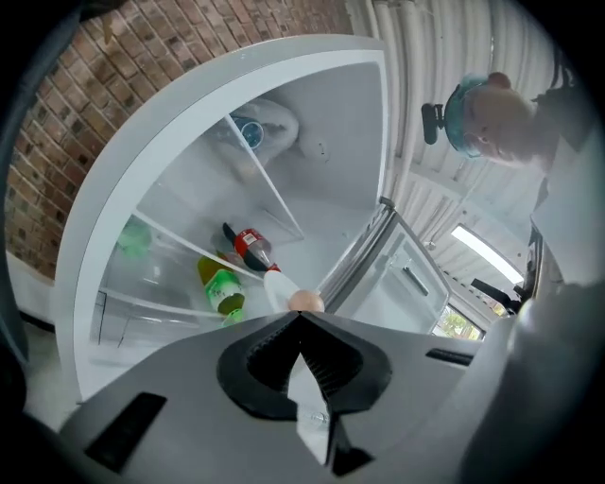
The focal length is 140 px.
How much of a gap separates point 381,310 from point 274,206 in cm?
54.2

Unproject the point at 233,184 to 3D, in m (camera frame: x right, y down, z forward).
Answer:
(-0.249, -0.209, 0.476)

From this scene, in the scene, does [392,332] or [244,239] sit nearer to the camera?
[392,332]

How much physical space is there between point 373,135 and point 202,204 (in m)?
0.539

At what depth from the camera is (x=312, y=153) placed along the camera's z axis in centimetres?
39.5

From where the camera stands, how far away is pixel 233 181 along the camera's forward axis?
18.52 inches

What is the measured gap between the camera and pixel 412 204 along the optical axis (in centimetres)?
169.4

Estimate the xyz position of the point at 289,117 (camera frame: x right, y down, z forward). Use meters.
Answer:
(-0.026, -0.293, 0.274)

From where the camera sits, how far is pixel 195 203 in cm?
41.4

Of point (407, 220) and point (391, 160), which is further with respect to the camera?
point (407, 220)

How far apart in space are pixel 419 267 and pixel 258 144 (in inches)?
23.35

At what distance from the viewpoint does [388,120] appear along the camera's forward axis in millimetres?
210

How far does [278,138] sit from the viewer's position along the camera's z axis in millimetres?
316

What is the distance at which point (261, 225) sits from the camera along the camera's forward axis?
0.562m

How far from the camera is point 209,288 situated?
1.298 feet

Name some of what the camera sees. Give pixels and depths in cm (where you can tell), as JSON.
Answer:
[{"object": "plate", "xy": [276, 286], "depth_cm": 17.7}, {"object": "person", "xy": [492, 113]}]

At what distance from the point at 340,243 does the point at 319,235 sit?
76 mm

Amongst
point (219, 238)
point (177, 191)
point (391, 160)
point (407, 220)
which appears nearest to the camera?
point (177, 191)
